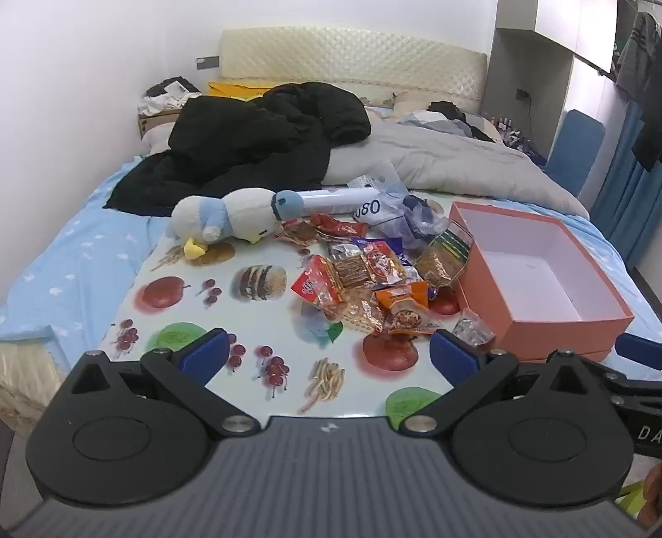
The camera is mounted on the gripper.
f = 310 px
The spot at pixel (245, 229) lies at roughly 585 millimeters from the camera.
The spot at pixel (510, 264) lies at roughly 632 millimeters from the camera.
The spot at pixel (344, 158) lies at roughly 843 millimeters from the camera.
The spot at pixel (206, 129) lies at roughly 718 millimeters from the camera.
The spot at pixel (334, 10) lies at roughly 1531 millimeters from the camera.
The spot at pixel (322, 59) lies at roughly 1680 millimeters from the camera.
